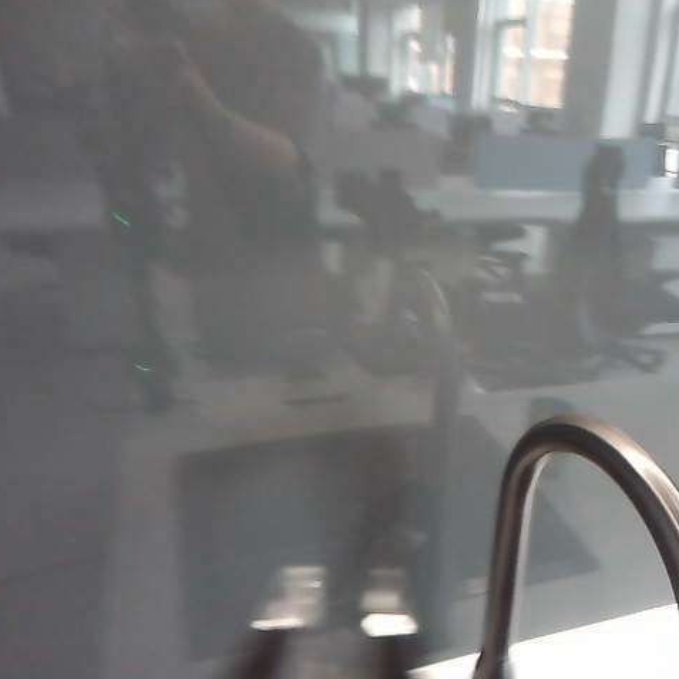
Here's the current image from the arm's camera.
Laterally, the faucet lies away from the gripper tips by 5 inches to the right.
